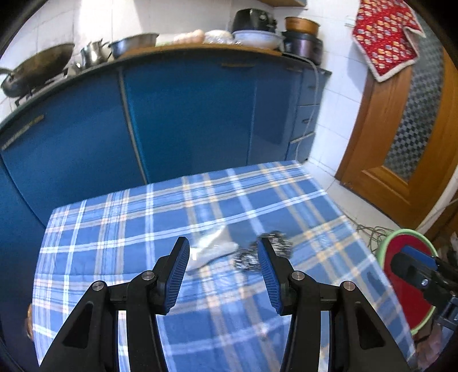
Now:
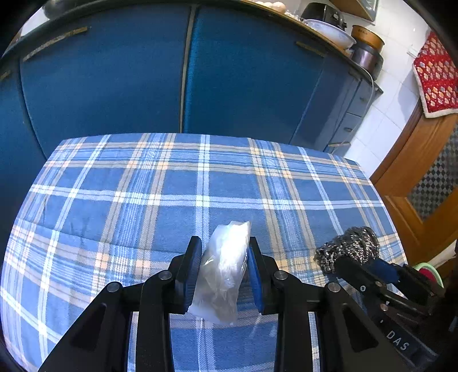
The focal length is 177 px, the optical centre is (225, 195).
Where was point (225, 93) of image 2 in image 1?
[170, 134]
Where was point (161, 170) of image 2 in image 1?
[123, 221]
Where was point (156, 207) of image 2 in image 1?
[122, 247]
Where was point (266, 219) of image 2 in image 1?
[193, 239]
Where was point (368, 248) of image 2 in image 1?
[274, 245]
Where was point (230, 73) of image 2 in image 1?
[168, 116]
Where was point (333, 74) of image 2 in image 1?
[269, 77]
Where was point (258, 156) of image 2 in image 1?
[189, 191]
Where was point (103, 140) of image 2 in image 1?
[82, 206]
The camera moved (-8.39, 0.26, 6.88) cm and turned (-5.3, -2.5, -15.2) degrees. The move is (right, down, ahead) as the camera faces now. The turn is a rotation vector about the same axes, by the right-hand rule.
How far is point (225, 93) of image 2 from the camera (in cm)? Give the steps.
Same point in image 1: (170, 134)
Lens distortion: too large to triangulate
Depth by eye ~ 39.7 cm
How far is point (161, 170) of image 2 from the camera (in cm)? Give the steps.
Same point in image 1: (123, 221)
Lens distortion: too large to triangulate
Depth by eye ~ 18.5 cm
